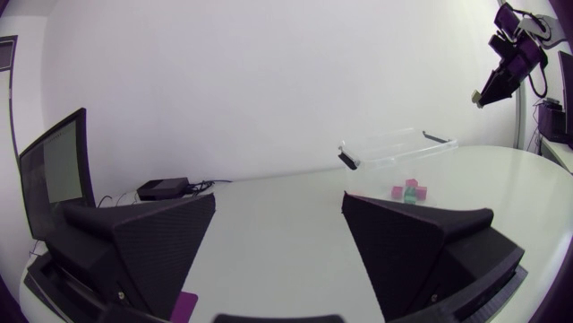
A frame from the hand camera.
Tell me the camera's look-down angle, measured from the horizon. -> 19°.
